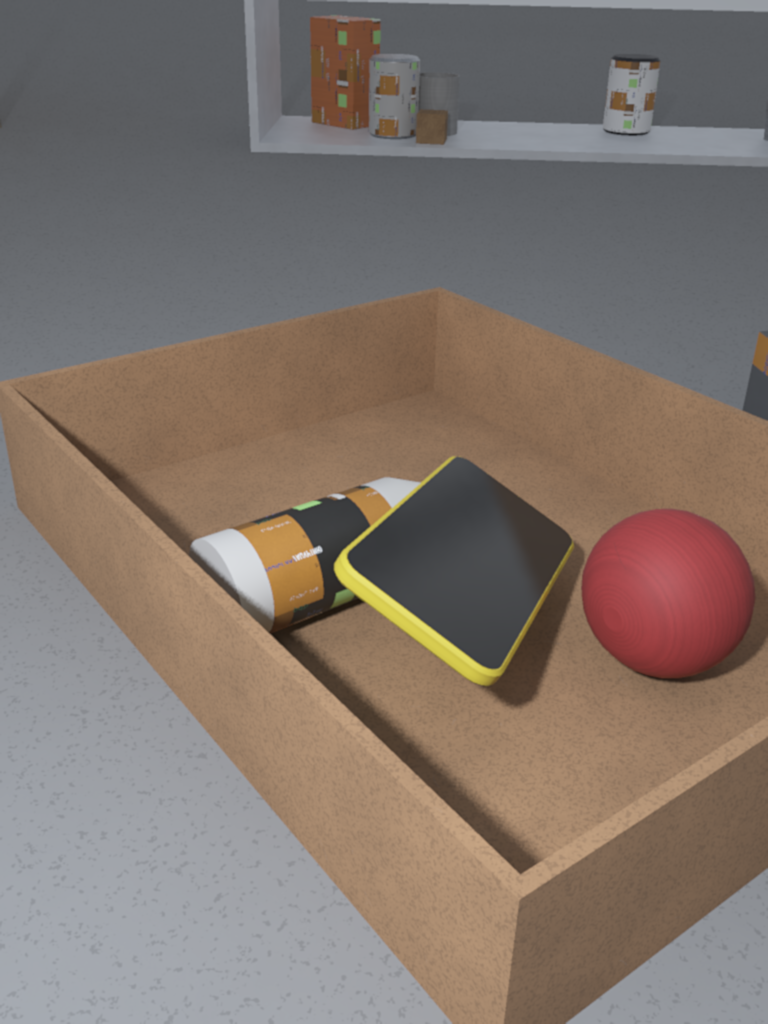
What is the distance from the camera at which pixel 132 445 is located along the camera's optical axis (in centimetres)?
58.9

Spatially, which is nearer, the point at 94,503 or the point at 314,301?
the point at 94,503

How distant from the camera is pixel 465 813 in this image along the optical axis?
0.374m

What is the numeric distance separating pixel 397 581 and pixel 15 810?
165mm

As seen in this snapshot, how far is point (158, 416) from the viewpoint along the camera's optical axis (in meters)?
0.592

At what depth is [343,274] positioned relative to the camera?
961 millimetres

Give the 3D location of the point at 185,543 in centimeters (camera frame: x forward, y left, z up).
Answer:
(53.3, 10.4, -1.7)

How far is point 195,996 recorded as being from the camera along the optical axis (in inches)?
12.26

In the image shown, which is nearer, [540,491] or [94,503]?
[94,503]

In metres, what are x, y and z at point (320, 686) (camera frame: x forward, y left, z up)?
(0.324, 0.020, -0.056)

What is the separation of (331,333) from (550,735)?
0.324 metres

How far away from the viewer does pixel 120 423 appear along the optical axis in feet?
1.898

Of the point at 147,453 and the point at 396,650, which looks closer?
the point at 396,650

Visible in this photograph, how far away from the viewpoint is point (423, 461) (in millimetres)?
620

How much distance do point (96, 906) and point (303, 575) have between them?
0.525 ft

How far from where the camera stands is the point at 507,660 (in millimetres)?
384

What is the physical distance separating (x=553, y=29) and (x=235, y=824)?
3551 mm

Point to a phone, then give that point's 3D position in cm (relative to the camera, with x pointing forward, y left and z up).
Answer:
(459,567), at (42.0, -3.1, -2.3)
